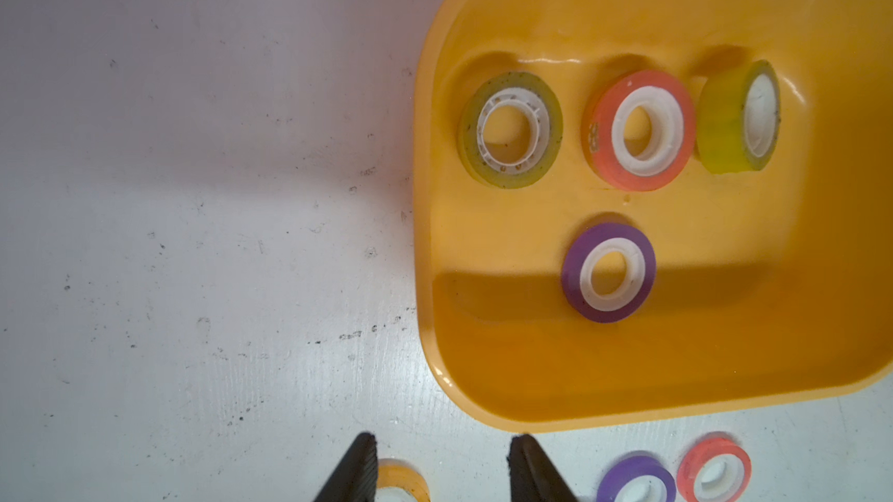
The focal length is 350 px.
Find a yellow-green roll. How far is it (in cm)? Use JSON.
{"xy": [735, 117], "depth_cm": 17.2}
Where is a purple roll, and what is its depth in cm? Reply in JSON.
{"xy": [608, 273], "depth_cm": 20.1}
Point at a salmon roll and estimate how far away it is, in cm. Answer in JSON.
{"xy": [641, 131], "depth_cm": 18.5}
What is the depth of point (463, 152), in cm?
17.0
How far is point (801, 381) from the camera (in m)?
0.17
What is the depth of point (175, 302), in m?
0.17
